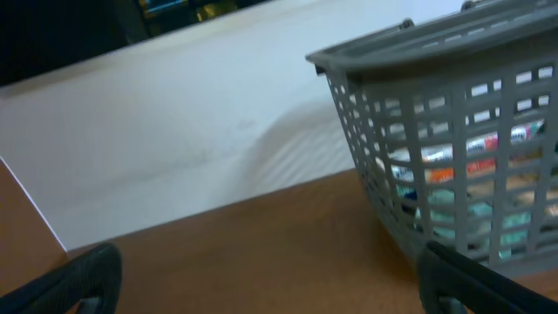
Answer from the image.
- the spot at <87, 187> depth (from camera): 25.3 in
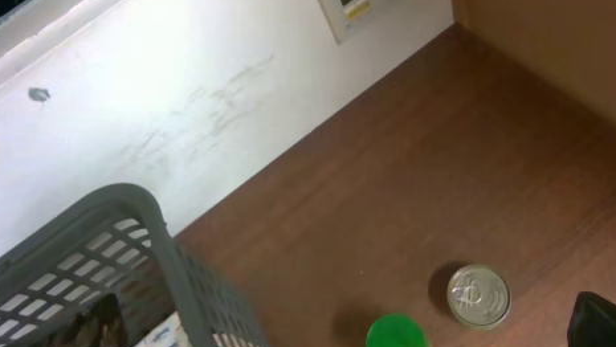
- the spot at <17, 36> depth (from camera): 18.0 in
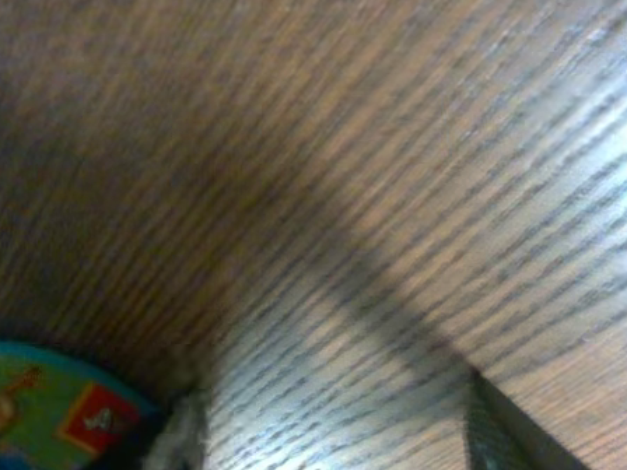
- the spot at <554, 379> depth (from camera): 3.5 in
